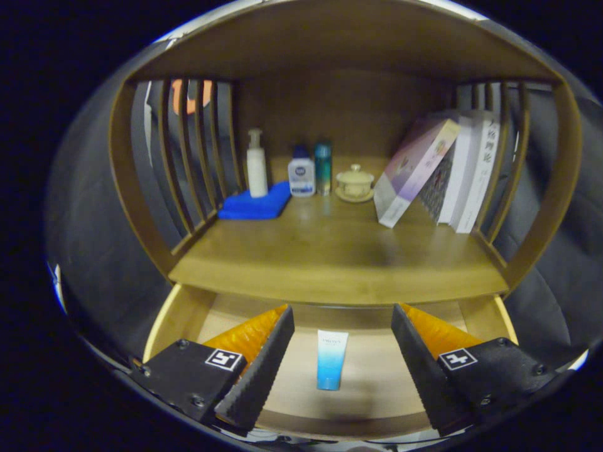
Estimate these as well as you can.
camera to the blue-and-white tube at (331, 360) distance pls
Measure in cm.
22.6 cm.
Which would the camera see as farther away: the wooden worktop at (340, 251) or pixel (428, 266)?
The wooden worktop at (340, 251).
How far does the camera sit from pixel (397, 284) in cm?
22.1 cm.
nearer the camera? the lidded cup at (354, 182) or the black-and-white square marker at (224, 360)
The black-and-white square marker.
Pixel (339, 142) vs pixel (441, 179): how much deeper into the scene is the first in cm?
12.1 cm.
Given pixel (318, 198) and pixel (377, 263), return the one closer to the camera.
Pixel (377, 263).
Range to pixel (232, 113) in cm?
38.6 cm.
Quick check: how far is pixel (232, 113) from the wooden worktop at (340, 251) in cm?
42.9 cm.
